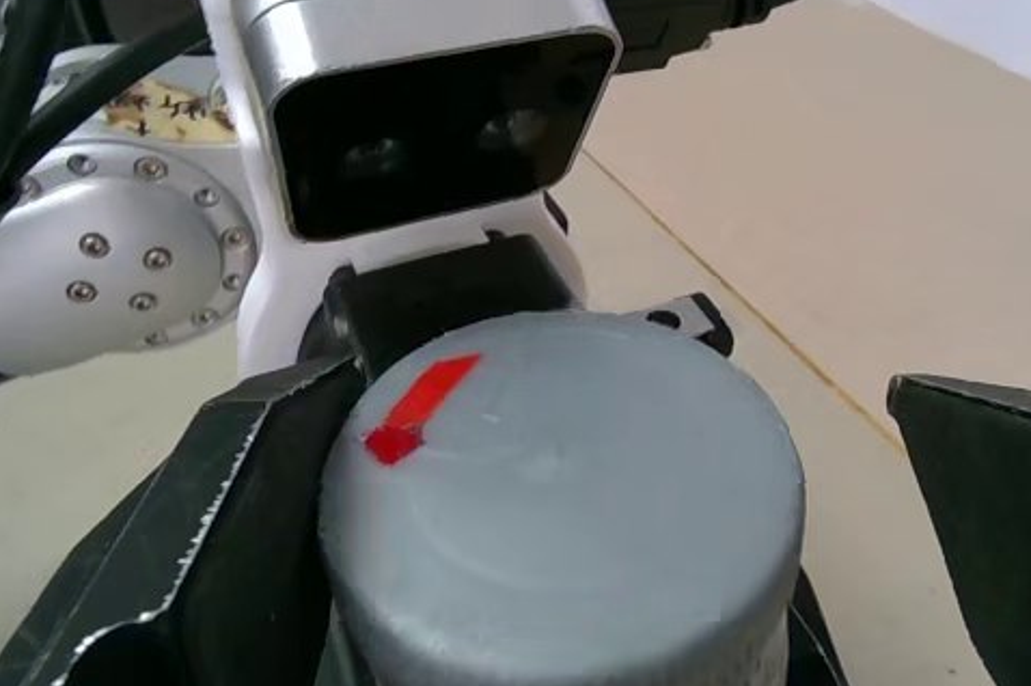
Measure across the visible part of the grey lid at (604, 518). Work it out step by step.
Real span ≈ 4.5 cm
Edge pixels: (322, 518), (803, 518)
Span in the image = 803 − 322 = 481 px
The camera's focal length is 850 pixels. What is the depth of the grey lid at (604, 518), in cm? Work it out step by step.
Depth = focal length × real span ÷ span in the image = 850 × 4.5 ÷ 481 = 8.0 cm
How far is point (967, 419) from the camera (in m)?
0.086
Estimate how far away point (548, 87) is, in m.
0.105
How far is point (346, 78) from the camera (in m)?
0.091
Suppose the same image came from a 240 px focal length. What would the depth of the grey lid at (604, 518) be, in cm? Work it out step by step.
Depth = focal length × real span ÷ span in the image = 240 × 4.5 ÷ 481 = 2.2 cm
